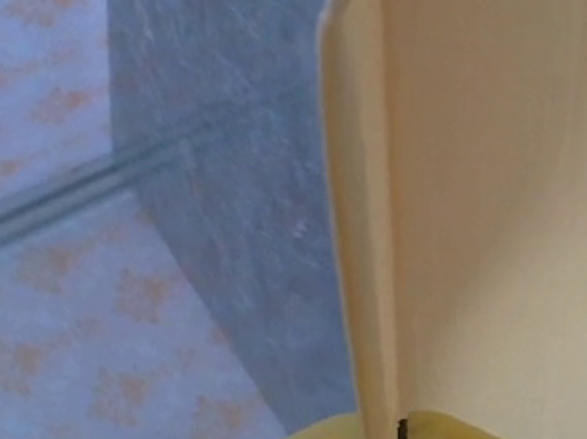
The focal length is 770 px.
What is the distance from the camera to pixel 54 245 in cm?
76.7

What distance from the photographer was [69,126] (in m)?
0.686

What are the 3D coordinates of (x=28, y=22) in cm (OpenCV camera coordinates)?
(-17.5, -13.2, 53.0)

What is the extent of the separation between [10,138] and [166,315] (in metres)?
0.219

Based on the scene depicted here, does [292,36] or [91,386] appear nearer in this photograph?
[292,36]

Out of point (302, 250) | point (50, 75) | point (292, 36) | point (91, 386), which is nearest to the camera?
point (292, 36)

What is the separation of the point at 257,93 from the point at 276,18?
2.42 inches

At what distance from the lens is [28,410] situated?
0.709 meters

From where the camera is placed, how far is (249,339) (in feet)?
2.045

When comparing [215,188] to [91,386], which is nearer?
[215,188]

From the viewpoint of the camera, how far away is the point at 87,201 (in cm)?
77.1

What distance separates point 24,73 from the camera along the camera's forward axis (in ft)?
1.907

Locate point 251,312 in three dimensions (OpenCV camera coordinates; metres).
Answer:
(-0.029, 0.067, 0.581)

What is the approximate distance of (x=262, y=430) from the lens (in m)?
0.735

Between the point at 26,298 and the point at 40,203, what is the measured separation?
0.287 feet

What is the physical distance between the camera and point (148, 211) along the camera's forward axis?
71.5 cm

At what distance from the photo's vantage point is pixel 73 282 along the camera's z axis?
75.7 cm

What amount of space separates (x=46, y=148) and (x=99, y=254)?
123 millimetres

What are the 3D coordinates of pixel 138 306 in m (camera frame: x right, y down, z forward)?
(-0.143, 0.080, 0.759)

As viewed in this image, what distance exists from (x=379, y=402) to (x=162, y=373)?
68.0 cm

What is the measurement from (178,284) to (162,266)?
23 millimetres

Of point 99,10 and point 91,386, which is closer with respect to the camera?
point 99,10

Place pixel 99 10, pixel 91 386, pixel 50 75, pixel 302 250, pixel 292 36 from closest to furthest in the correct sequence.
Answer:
pixel 292 36, pixel 302 250, pixel 99 10, pixel 50 75, pixel 91 386
